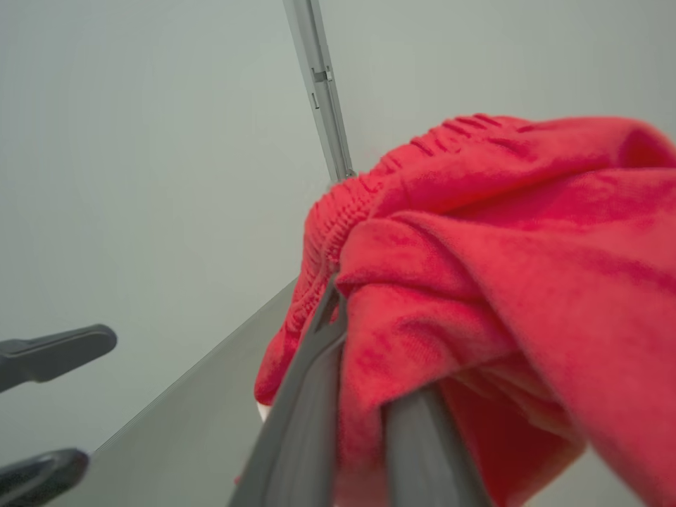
1. Can you tell how much farther the camera is from point 176,241 than from point 54,177?
around 161 mm
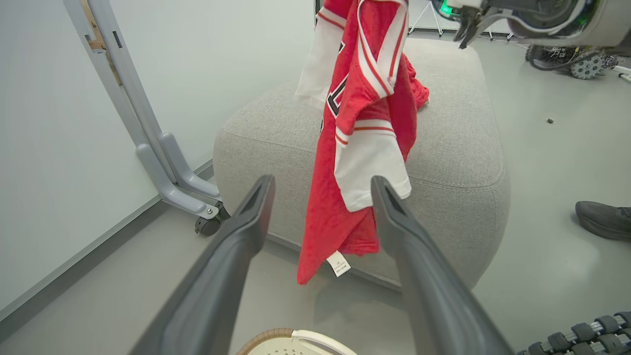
2. Can you tell how much farther the camera is from point 534,229 than from point 328,286?
around 109 mm
